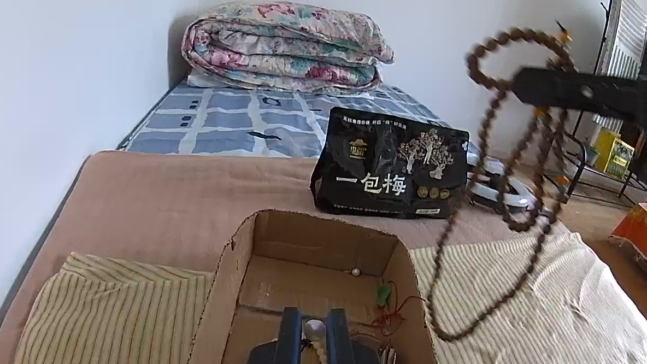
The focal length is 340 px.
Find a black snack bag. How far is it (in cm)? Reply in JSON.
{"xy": [381, 165], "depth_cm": 47.1}
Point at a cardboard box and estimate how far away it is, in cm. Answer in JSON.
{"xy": [281, 259], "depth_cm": 38.0}
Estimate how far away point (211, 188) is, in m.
0.493
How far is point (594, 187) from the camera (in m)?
2.026
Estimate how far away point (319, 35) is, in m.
0.992
